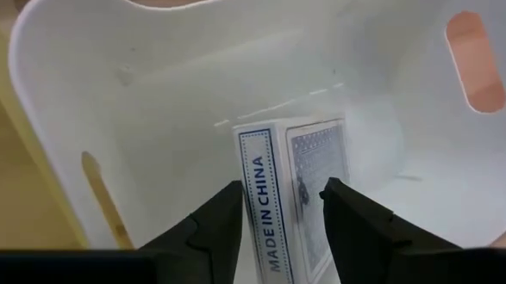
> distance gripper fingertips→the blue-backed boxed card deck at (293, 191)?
roughly 1.0 centimetres
